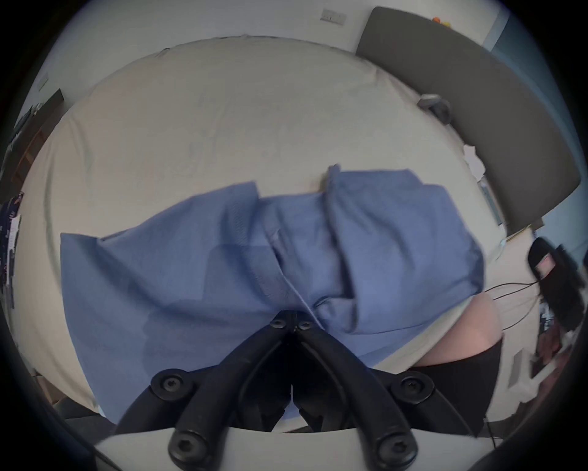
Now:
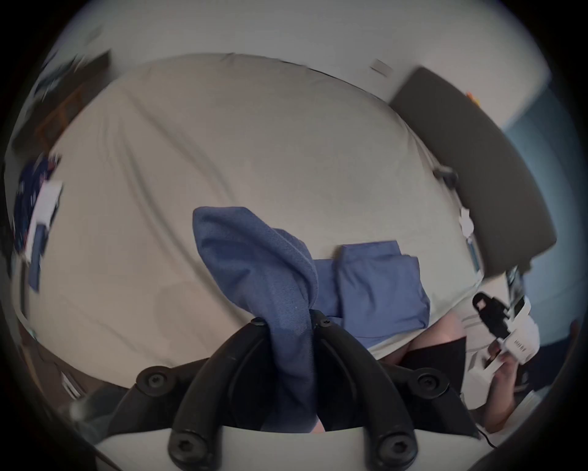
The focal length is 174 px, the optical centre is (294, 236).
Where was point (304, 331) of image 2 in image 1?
moved
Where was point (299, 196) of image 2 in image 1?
[160, 137]
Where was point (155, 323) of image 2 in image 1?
out of view
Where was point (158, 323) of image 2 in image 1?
out of view
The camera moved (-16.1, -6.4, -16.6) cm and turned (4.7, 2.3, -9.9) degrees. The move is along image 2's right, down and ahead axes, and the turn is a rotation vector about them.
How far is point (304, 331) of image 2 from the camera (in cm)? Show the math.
In image 1: it moved, so can't triangulate
Depth by eye ~ 8.3 cm
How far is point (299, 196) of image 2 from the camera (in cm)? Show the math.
In image 1: (160, 137)
Lens distortion: too large to triangulate
Depth by eye ~ 32.3 cm
